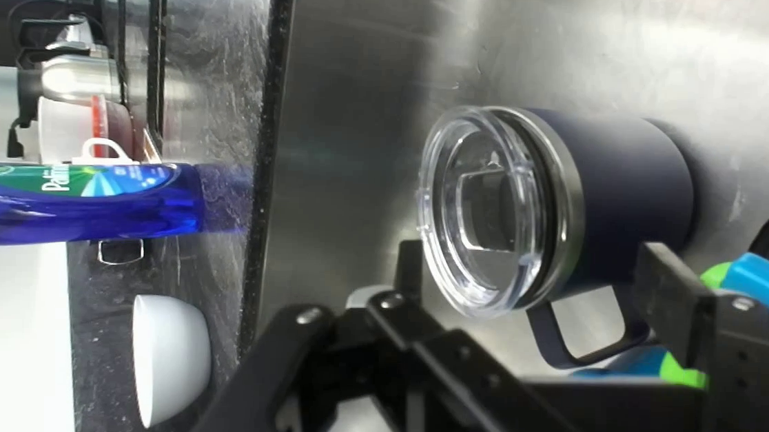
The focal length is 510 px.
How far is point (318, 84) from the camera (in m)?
0.344
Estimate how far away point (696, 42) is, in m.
0.248
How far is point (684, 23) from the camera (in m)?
0.252
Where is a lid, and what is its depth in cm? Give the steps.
Pixel: (482, 209)
Edges: (466, 107), (496, 315)
Span in pixels = √((496 − 466)² + (315 − 107)²) = 210 px
Actual span ≈ 8.6 cm
Distance = focal length × actual span / span in pixels = 510 × 8.6 / 210 = 20.9 cm
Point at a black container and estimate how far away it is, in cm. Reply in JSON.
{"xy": [552, 187], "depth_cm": 18.6}
